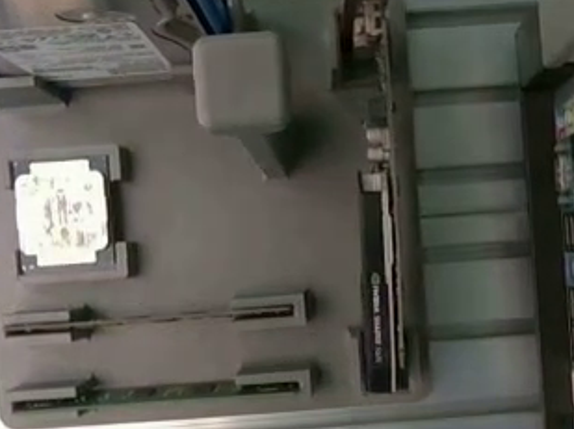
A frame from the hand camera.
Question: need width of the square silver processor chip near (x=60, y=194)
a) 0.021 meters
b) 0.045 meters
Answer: b) 0.045 meters

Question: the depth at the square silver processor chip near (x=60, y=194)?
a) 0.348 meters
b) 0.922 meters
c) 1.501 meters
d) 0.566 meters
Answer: a) 0.348 meters

